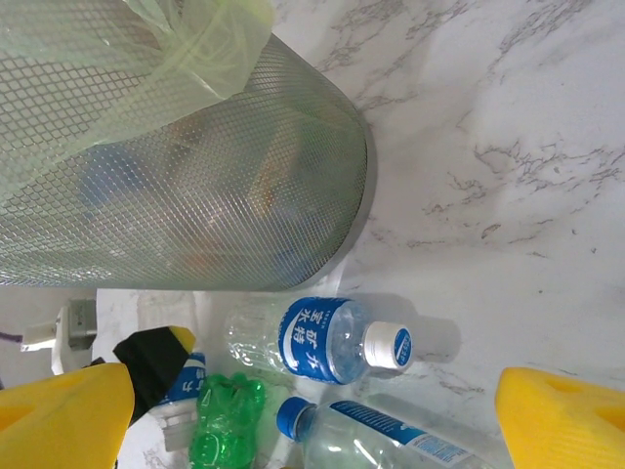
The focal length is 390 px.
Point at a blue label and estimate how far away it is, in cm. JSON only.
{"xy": [303, 334], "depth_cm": 27.4}
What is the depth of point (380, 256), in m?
0.318
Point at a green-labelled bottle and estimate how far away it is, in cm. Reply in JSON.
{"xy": [230, 403], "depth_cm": 34.0}
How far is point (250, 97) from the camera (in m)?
0.220
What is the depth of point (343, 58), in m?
0.388
